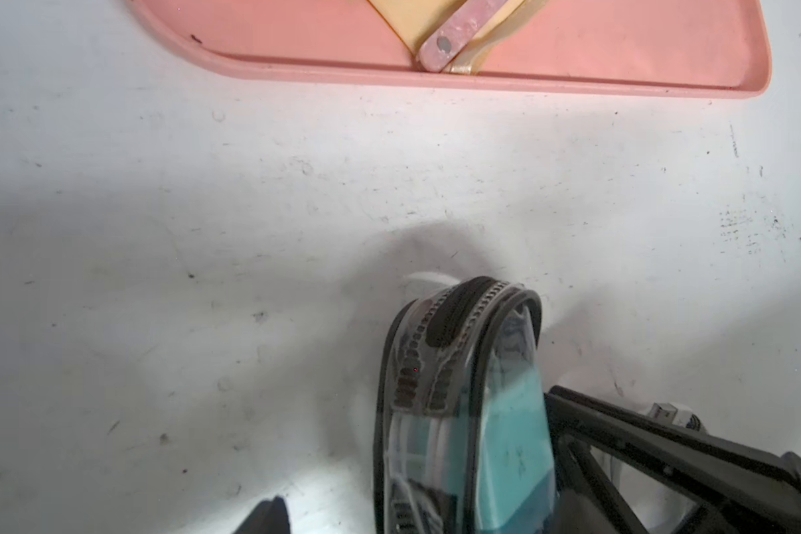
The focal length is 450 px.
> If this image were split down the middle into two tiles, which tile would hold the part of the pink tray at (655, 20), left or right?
Right
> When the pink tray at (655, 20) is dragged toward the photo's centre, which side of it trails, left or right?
Right
